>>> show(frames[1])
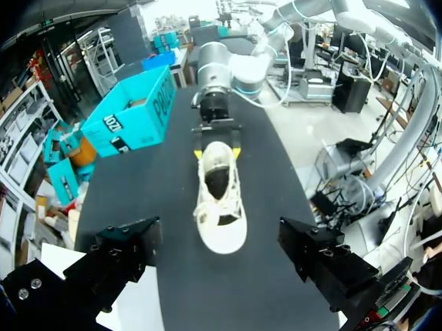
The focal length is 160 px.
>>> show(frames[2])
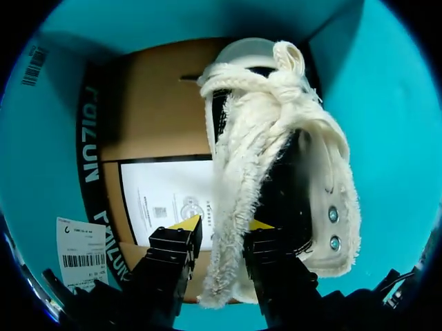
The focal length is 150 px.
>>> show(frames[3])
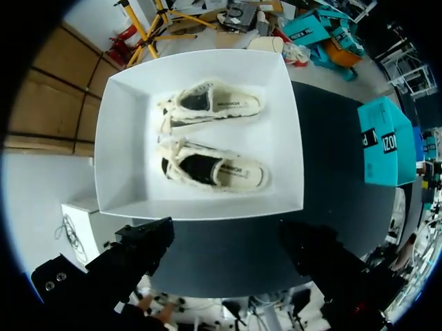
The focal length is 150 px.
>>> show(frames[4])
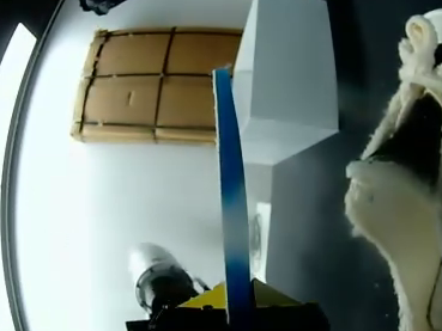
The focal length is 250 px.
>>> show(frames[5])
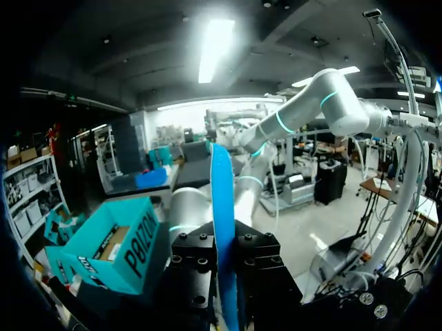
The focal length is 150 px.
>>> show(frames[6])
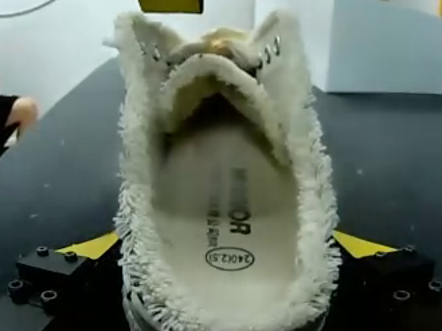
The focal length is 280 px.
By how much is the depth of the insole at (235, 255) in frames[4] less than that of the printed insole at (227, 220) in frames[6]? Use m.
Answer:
0.04
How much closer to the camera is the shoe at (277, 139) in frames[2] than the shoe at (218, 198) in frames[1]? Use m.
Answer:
0.24
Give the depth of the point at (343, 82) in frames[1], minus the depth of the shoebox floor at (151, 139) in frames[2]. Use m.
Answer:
1.32
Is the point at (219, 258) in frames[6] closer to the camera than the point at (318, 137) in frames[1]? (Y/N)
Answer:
Y
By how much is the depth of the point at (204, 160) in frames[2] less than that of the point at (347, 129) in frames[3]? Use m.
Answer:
0.21
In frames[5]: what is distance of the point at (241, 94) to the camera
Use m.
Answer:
5.45
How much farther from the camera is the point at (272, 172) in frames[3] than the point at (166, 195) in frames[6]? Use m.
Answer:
0.21
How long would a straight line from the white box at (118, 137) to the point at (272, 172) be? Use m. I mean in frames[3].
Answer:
0.37
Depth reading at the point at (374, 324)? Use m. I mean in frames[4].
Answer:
0.20
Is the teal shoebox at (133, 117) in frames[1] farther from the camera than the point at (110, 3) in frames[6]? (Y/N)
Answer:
N
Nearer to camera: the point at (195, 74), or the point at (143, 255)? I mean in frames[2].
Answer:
point at (195, 74)
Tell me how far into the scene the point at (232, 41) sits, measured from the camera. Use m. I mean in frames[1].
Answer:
1.62
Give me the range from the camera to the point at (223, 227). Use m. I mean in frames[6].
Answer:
0.11
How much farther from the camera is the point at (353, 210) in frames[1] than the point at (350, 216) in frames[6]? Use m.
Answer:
0.63
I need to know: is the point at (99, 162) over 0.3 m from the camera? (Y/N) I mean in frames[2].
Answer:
N
